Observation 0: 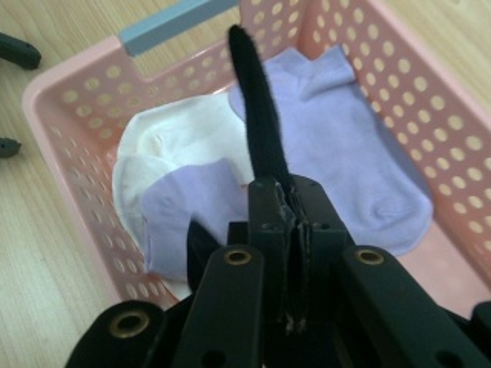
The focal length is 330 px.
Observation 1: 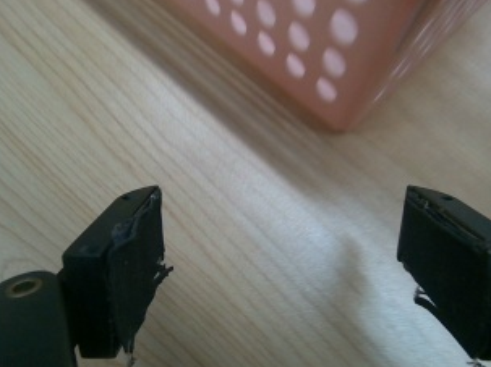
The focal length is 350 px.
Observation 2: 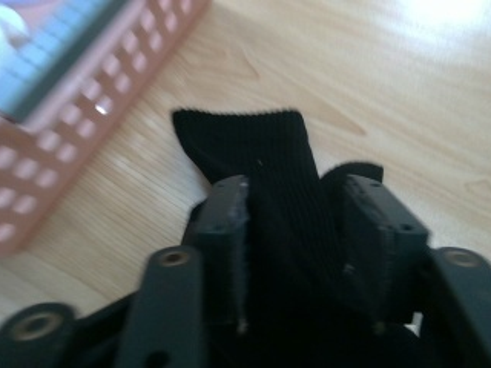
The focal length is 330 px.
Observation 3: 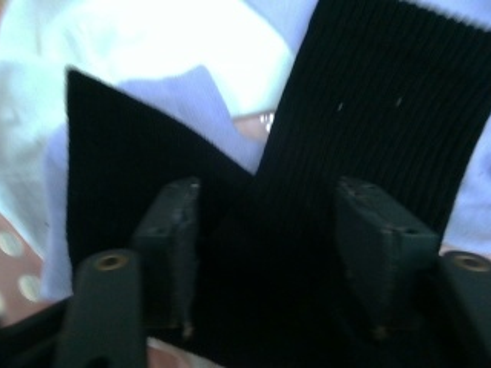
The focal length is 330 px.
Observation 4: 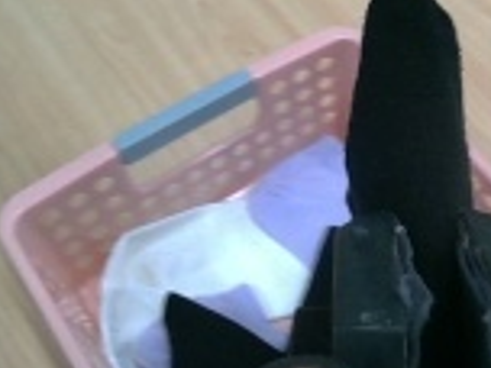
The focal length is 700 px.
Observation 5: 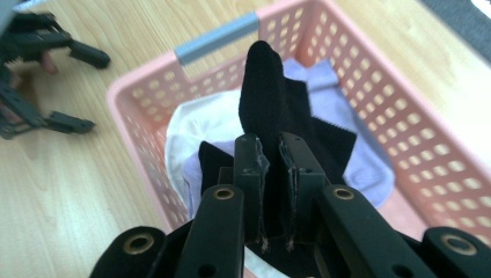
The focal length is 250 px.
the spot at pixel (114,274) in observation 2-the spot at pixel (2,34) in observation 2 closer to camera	the spot at pixel (114,274) in observation 2
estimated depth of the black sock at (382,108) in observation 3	0.12 metres
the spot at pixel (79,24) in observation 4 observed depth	0.52 metres
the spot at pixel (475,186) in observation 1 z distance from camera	0.14 metres
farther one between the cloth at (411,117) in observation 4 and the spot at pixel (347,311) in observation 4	the cloth at (411,117) in observation 4
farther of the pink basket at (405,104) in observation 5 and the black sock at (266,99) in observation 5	the pink basket
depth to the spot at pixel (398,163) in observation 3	0.12 metres
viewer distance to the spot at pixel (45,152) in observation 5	0.27 metres
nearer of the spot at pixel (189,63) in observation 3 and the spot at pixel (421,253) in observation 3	the spot at pixel (421,253) in observation 3
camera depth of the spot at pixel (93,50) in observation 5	0.28 metres
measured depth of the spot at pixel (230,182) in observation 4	0.42 metres
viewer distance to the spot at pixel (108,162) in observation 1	0.15 metres
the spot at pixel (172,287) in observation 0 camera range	0.22 metres
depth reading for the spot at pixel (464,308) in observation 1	0.07 metres
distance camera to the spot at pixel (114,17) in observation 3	0.14 metres
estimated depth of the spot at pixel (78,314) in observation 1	0.07 metres
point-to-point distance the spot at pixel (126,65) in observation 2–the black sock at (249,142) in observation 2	0.07 metres
